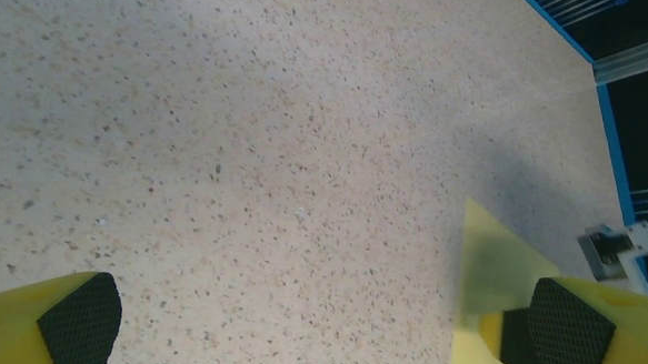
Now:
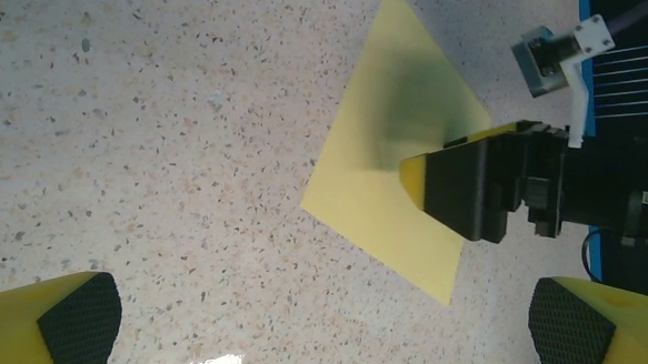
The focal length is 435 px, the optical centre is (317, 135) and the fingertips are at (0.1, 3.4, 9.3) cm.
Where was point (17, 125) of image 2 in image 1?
[172, 222]
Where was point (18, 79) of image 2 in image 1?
[176, 190]
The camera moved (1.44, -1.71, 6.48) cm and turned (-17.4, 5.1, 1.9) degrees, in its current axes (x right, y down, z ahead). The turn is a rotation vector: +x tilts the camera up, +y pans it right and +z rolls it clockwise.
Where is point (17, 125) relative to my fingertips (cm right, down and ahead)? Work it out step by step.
Match in image 1: (172, 222)
Lens distortion: small
Corrected for the turn = (172, 222) rotated by (17.4, -5.1, -1.9) degrees = (131, 95)
Disparity in x = 131 − 17 = 114 px
Pixels from centre = 131 − 317 = -186 px
Depth = (focal length × move right − pixels from centre × move ahead) ÷ disparity = (435 × 1.44 − (-186) × 6.48) ÷ 114 = (626.4 − (-1205.28)) ÷ 114 = 1831.68 ÷ 114 = 16.1 cm
Right of the camera ≈ -11.3 cm
Down from the camera ≈ -0.4 cm
Offset = (right, down, depth) − fingertips = (-11.3, -0.4, 16.1) − (0.1, 3.4, 9.3) = (-11.4, -3.8, 6.8) cm
If I closed now, would that point be between the fingertips? no
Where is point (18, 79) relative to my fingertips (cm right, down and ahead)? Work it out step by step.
Match in image 1: (176, 190)
Lens distortion: small
Corrected for the turn = (176, 190) rotated by (17.4, -5.1, -1.9) degrees = (130, 62)
Disparity in x = 130 − 18 = 112 px
Pixels from centre = 130 − 317 = -187 px
Depth = (focal length × move right − pixels from centre × move ahead) ÷ disparity = (435 × 1.44 − (-187) × 6.48) ÷ 112 = (626.4 − (-1211.76)) ÷ 112 = 1838.16 ÷ 112 = 16.4 cm
Right of the camera ≈ -11.5 cm
Down from the camera ≈ -2.2 cm
Offset = (right, down, depth) − fingertips = (-11.5, -2.2, 16.4) − (0.1, 3.4, 9.3) = (-11.6, -5.6, 7.1) cm
If I closed now, would that point be between the fingertips? no
